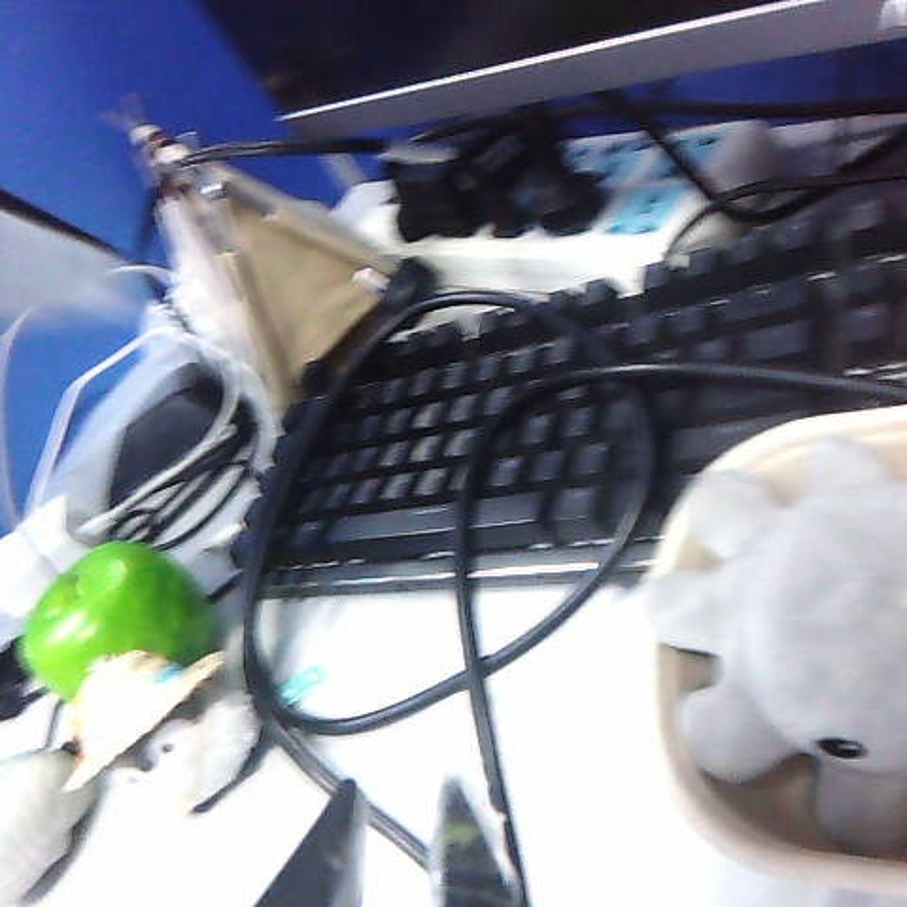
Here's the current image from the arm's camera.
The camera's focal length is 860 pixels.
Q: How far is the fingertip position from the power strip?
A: Roughly 374 millimetres
